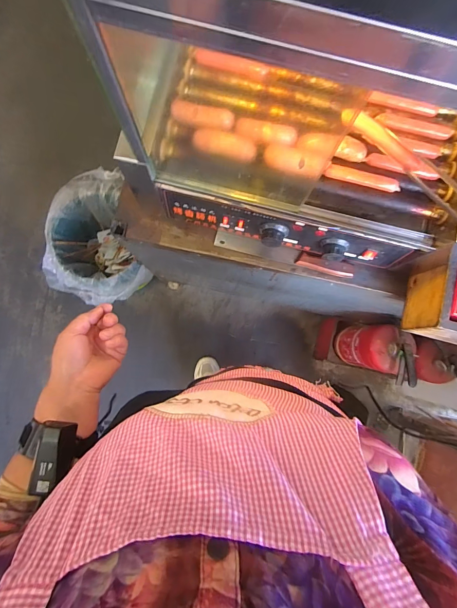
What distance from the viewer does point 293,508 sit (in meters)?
0.221

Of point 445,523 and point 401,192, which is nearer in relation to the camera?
point 445,523

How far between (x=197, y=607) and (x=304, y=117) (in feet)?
1.971

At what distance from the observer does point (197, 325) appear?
1365 mm

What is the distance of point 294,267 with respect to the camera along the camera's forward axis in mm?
678

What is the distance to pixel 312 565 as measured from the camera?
0.191 meters

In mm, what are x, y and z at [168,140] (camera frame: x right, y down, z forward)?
(-96, -262, 518)

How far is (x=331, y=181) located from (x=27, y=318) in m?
1.350

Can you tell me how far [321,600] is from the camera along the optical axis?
0.175m

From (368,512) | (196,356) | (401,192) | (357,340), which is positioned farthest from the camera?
(196,356)

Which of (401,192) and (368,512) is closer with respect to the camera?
(368,512)

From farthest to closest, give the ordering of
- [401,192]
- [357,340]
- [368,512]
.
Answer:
[357,340] → [401,192] → [368,512]

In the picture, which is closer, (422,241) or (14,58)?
(422,241)

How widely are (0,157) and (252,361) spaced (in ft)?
4.563

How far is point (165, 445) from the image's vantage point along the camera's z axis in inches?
10.59

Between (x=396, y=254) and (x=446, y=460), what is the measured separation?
3.064 feet

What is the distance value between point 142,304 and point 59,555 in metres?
1.190

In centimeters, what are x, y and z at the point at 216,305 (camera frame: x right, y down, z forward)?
(-5.0, 0.6, 137.7)

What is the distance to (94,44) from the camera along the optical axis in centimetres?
29.2

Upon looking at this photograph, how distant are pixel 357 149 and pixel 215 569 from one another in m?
0.541

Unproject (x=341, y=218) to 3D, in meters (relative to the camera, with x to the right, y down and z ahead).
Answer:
(0.186, -0.142, 0.535)

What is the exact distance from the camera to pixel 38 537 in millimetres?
213

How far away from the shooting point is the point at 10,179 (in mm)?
1414
